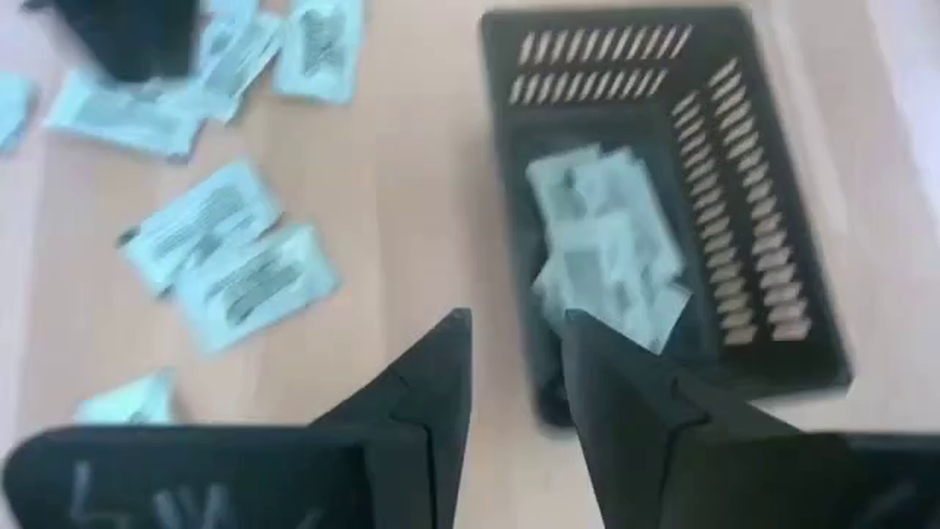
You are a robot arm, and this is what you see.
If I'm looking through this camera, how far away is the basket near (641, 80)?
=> 22.4 centimeters
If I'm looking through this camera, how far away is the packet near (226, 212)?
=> 20.7 centimeters
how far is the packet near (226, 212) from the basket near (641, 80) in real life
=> 20.0 centimeters
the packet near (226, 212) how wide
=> 2.9 centimeters
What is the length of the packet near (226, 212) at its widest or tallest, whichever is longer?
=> 6.3 centimeters
